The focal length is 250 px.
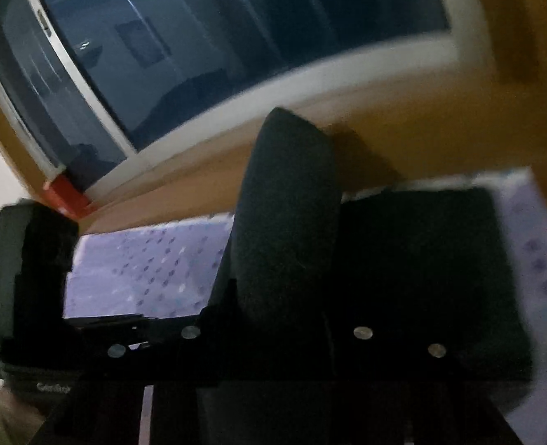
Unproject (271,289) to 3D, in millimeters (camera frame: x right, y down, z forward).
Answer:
(-1, 31, 113)

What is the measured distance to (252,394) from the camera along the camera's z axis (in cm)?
8.6

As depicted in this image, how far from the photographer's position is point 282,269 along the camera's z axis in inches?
4.71

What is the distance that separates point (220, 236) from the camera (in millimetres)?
339

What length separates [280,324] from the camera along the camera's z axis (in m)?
0.102

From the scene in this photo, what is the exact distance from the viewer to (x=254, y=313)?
10.7 centimetres

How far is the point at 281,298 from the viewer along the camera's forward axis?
11.0 centimetres

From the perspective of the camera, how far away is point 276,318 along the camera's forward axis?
105 mm

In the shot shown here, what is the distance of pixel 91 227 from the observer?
2.169 ft

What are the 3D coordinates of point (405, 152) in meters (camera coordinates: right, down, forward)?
(0.123, -0.064, 0.206)

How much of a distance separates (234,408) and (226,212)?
301mm

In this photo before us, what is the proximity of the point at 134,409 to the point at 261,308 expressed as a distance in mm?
71

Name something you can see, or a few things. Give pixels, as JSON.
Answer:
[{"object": "dark window", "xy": [227, 24]}, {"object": "garment", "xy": [426, 264]}]
